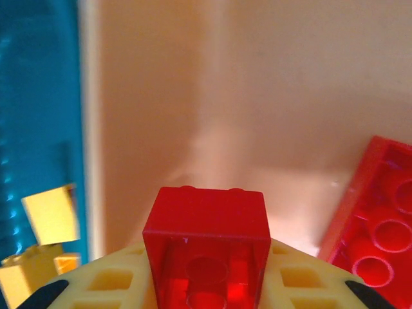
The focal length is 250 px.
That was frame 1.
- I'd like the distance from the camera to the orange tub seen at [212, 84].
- about 13 centimeters
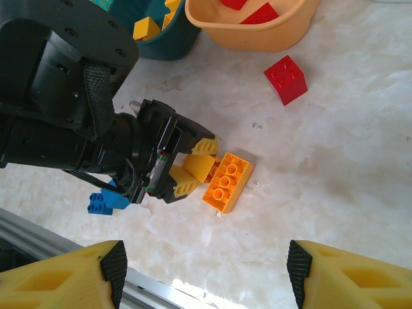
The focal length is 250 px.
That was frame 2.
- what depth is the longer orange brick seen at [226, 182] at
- about 30 centimeters
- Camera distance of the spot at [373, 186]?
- about 24 centimeters
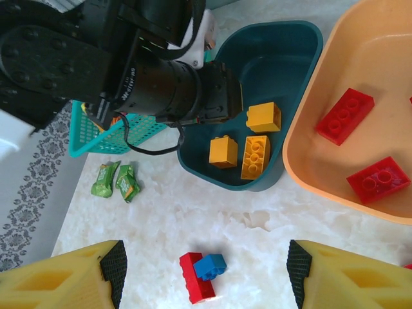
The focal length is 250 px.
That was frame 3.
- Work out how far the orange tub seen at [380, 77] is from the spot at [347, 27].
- about 7 centimeters
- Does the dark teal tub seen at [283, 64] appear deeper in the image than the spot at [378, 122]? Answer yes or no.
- yes
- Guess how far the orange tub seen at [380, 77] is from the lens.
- about 31 centimeters
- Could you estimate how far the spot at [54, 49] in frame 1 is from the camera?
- about 16 centimeters
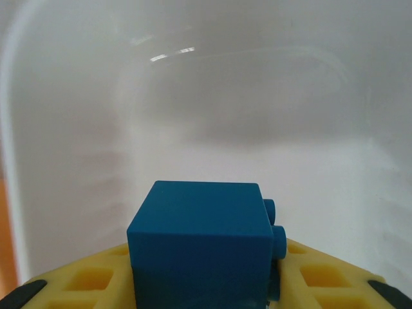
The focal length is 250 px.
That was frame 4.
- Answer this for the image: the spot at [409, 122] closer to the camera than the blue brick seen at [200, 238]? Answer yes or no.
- no
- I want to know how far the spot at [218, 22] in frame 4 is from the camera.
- about 12 centimeters
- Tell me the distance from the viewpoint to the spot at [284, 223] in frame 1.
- about 13 centimeters
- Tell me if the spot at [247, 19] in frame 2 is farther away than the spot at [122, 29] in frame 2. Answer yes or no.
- yes
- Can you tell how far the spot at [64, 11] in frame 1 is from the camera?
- about 8 centimeters
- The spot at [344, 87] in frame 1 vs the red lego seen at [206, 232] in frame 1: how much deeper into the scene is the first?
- about 4 centimeters
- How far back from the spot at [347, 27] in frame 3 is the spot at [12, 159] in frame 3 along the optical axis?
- about 29 centimeters
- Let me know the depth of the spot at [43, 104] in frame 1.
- about 18 centimeters
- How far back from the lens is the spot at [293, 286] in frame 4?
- about 6 centimeters
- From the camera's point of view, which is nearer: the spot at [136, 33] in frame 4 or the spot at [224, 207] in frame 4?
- the spot at [224, 207] in frame 4
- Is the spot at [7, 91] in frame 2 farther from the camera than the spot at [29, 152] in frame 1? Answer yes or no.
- no
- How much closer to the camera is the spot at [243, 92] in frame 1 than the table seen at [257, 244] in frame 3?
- 22 centimeters
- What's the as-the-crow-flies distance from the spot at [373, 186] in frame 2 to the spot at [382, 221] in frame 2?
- about 3 centimeters
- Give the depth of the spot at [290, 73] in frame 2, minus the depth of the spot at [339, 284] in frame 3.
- 21 centimeters
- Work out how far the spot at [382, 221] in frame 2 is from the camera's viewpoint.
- about 23 centimeters
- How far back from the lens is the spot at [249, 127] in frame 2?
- about 32 centimeters
